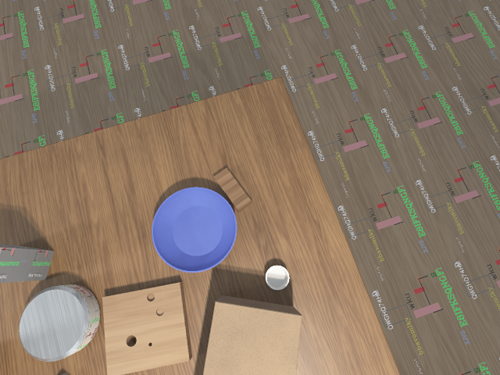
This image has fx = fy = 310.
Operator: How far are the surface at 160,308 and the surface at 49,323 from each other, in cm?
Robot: about 12.8 centimetres
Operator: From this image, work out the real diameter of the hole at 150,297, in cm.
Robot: about 1.0 centimetres
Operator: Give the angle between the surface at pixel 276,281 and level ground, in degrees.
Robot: about 1 deg
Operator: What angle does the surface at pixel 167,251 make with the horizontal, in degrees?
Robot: about 50 deg
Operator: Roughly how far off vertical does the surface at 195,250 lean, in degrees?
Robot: about 90 deg
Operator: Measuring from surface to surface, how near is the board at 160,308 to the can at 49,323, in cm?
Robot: about 1.0 centimetres
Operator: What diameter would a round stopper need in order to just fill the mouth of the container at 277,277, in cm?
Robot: about 2.7 centimetres
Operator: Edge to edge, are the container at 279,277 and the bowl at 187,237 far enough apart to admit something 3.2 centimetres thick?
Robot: yes
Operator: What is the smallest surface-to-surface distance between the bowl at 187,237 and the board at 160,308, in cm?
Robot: about 1.9 centimetres
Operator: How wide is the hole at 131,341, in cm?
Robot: about 1.3 centimetres
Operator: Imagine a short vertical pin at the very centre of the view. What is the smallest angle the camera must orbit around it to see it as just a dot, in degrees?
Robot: about 14 deg
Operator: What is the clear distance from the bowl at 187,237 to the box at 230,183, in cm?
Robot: about 1.6 centimetres
